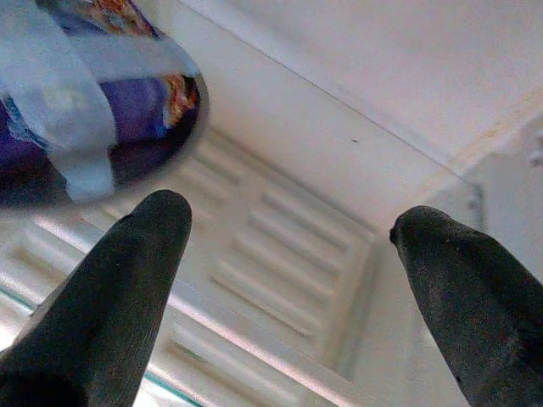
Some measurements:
What's the camera's distance to the point at (455, 330) in cm? Digits only.
7.2
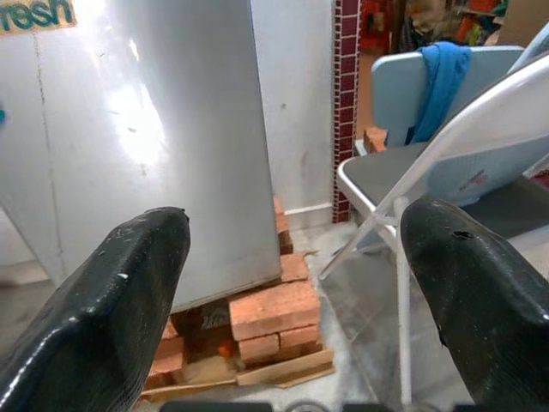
What's the camera's distance to the bricks @ (274, 310) in cm? Digits only.
79.2
